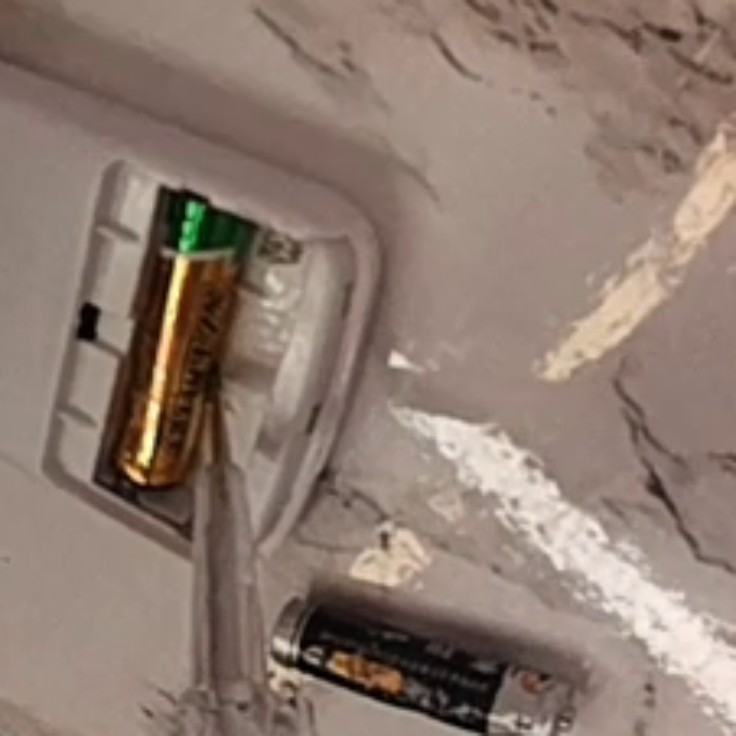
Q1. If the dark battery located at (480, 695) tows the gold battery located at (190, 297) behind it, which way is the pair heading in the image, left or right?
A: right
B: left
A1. A

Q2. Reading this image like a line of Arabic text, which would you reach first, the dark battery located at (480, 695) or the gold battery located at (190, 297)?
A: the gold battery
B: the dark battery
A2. B

